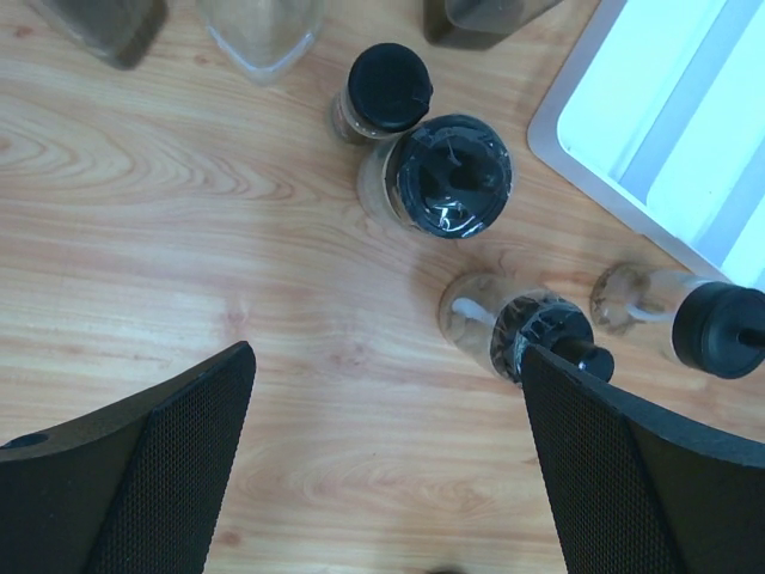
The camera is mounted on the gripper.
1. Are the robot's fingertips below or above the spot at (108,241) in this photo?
below
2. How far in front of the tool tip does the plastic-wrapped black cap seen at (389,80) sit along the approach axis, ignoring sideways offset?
13.9 centimetres
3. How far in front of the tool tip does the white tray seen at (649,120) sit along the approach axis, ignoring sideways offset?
26.6 centimetres
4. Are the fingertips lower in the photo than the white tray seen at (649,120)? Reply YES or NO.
YES
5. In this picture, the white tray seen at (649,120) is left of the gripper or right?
right
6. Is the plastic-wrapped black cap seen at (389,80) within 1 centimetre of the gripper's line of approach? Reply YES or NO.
NO
